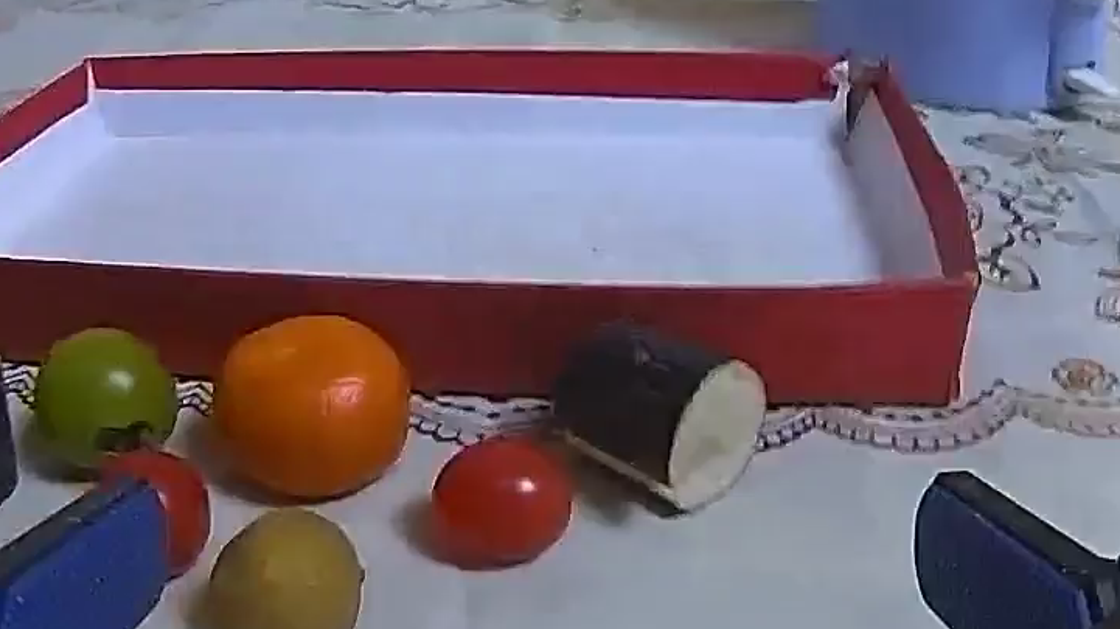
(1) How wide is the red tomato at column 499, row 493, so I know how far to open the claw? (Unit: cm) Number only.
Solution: 2.8
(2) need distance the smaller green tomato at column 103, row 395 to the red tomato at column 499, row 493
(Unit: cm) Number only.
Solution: 9.3
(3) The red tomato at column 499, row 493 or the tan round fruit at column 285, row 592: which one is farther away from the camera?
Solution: red tomato
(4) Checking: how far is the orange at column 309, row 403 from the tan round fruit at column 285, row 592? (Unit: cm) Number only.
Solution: 5.5
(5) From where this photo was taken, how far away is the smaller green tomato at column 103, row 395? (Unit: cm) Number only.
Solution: 24.5
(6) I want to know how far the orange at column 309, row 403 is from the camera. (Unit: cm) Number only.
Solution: 23.9
